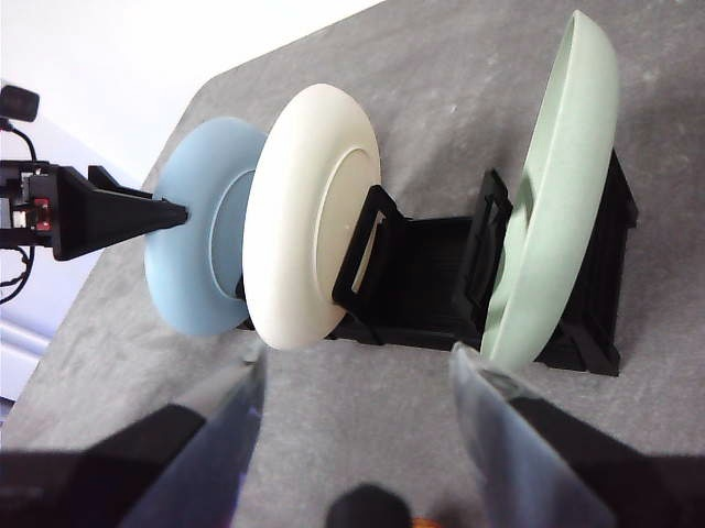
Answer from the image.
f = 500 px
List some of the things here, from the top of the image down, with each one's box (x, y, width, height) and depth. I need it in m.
- white plate: [481, 11, 138, 358]; 0.190 m
- white plate: [242, 85, 138, 265]; 0.305 m

